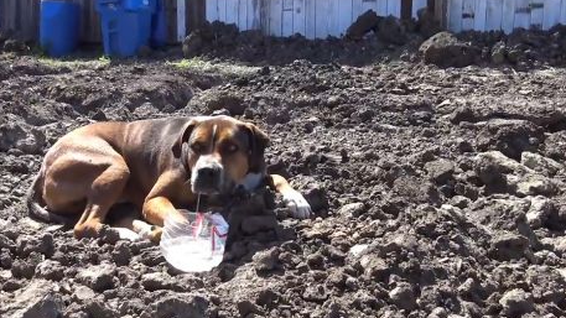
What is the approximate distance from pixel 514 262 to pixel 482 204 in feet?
2.62

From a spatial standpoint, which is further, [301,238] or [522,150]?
[522,150]

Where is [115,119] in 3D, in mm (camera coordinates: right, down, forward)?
(-1631, -387, 8501)

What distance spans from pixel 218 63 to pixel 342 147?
4.92 meters

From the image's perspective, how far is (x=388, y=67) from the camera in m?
10.5

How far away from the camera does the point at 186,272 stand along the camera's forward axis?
189 inches

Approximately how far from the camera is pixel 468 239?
531cm

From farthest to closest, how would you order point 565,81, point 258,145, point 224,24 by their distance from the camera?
point 224,24, point 565,81, point 258,145

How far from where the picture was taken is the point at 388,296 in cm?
457

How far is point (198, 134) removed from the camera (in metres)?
5.66

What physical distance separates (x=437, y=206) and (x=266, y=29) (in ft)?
25.9

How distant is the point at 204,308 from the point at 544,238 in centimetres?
245

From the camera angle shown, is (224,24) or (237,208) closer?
(237,208)

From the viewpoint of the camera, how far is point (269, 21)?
13.3 m

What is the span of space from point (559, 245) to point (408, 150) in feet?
5.69

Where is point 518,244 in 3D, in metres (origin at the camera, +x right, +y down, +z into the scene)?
(1.40, 0.51, 5.29)

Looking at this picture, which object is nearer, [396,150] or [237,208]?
[237,208]

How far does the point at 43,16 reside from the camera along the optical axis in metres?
14.3

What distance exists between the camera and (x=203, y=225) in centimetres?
523

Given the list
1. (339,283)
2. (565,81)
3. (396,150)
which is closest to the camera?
(339,283)

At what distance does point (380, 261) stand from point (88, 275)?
1598mm

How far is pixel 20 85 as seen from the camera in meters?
9.79

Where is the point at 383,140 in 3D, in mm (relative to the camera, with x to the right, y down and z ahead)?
(830, -153, 7326)
